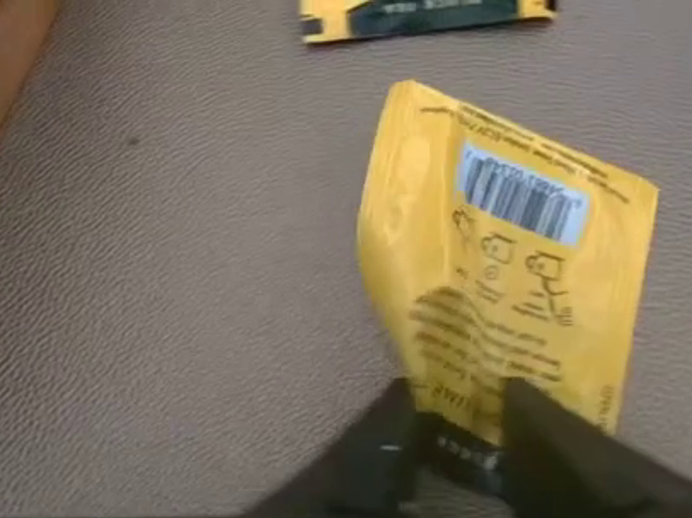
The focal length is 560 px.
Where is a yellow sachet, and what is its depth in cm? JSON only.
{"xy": [505, 222], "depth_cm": 8.8}
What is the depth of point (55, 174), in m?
0.098
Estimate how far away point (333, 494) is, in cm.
6.2
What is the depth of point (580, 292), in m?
0.087
